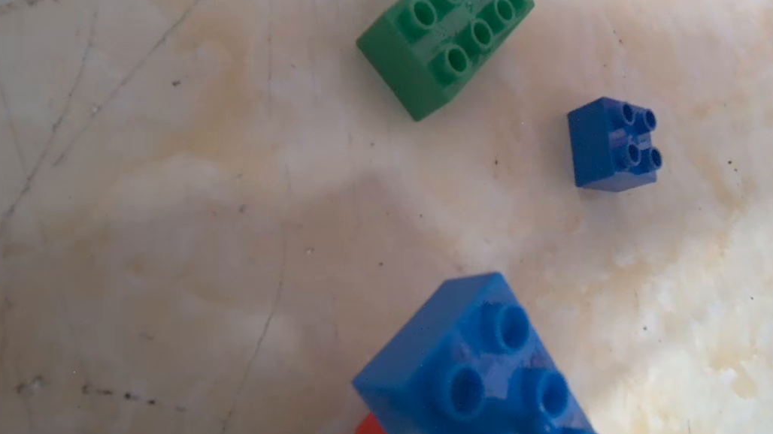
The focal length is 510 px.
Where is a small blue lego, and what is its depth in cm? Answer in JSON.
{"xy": [613, 146], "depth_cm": 20.7}
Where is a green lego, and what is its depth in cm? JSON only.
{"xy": [447, 22], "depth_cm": 16.2}
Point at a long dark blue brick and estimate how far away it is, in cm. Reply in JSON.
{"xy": [501, 396], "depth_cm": 10.0}
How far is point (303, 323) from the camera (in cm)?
13.6
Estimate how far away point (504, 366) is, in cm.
10.3
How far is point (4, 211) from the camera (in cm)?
10.4
